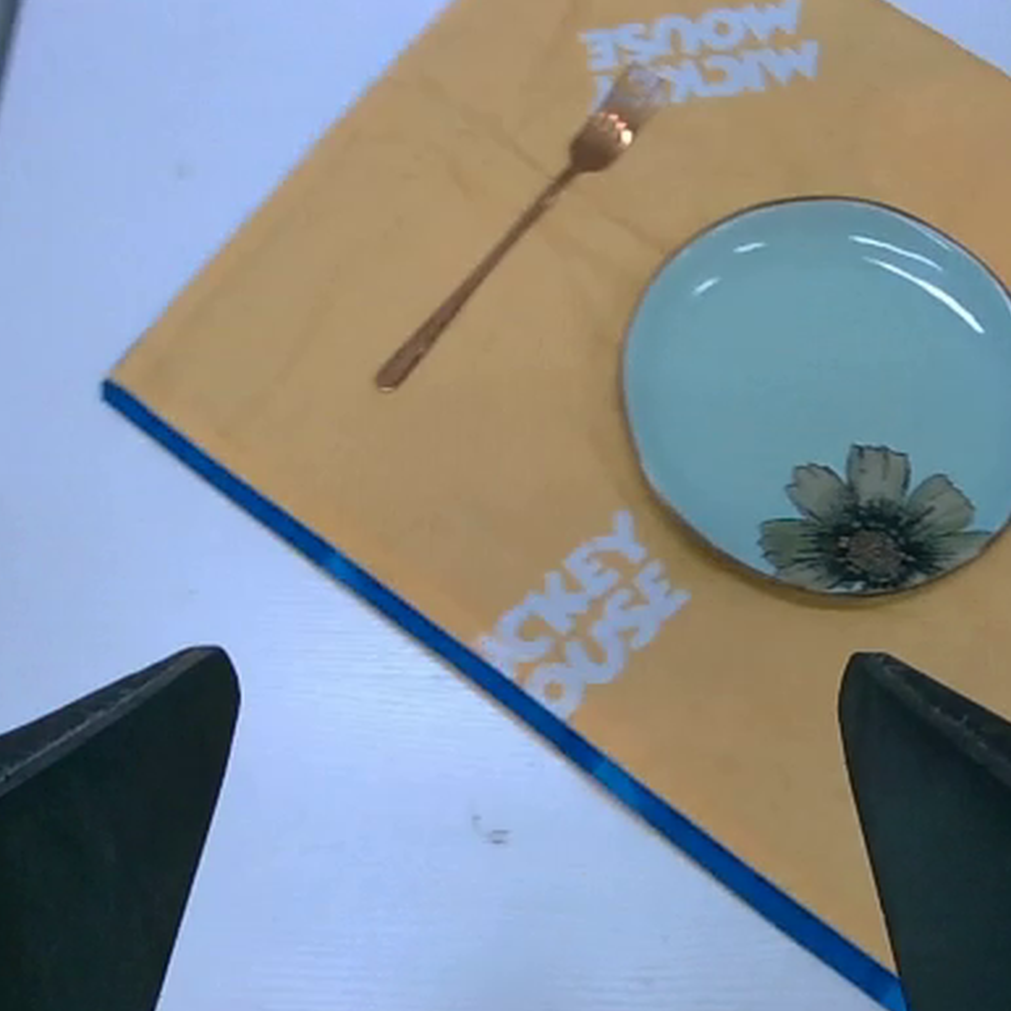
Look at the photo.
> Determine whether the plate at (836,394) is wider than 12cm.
Yes.
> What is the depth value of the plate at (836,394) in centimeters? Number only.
48.3
